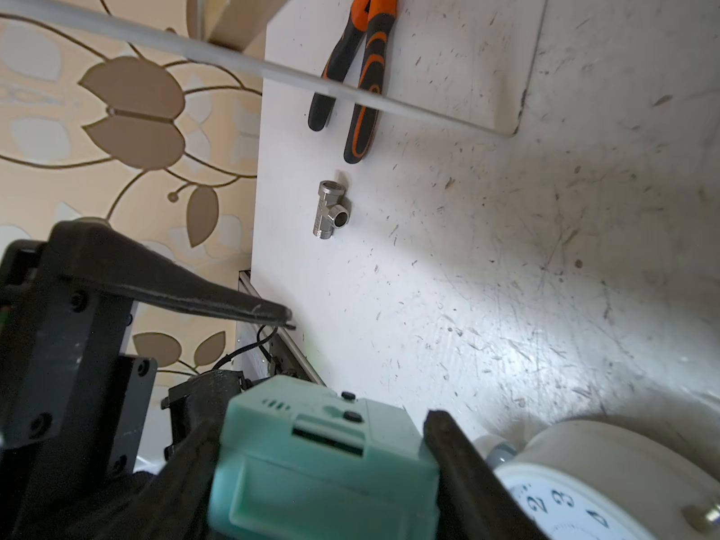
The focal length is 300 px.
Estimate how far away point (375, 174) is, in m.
0.256
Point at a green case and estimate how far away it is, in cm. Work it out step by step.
Position in the image: (317, 475)
Endpoints: (219, 457), (433, 457)
Apparent size = 433 - 219 = 214 px
Real size ~ 5.1 cm
Depth = focal length * real size / apparent size = 300 * 5.1 / 214 = 7.1 cm
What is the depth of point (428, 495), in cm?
6.8
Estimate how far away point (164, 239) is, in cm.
55.0
